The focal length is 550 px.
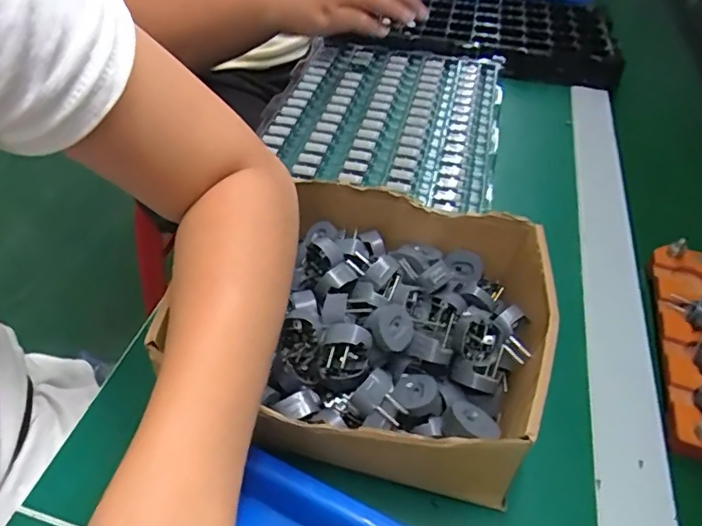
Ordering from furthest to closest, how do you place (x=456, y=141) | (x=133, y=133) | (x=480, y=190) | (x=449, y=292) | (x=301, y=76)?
(x=301, y=76) → (x=456, y=141) → (x=480, y=190) → (x=449, y=292) → (x=133, y=133)

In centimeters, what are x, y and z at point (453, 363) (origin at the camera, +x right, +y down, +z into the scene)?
(5.9, 5.8, 32.6)

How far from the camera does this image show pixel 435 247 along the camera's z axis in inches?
15.87

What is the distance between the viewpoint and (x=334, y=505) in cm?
27.7

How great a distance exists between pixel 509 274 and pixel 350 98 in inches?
11.92

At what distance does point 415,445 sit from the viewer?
10.27 inches

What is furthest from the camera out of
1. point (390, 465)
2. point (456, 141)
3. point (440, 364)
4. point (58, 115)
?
point (456, 141)

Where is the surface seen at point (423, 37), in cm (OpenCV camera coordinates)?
(8.9, -28.2, 70.1)

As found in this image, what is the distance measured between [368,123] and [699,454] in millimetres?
383

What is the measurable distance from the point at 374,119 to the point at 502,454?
390mm

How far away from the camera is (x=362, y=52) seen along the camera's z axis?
676 millimetres

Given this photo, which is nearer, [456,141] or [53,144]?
[53,144]

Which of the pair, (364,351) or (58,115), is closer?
(58,115)

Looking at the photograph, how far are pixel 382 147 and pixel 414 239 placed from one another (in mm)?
157

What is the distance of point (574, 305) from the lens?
434 millimetres

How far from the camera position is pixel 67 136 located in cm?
20.4

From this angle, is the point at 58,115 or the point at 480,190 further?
the point at 480,190

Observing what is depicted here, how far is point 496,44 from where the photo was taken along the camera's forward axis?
69.5 centimetres

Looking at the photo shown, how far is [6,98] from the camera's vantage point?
180 millimetres

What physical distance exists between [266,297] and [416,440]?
0.10 m

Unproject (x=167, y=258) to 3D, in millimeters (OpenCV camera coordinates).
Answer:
(-362, -9, 1063)

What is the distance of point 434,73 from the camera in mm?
644

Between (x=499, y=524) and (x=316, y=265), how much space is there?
7.40 inches
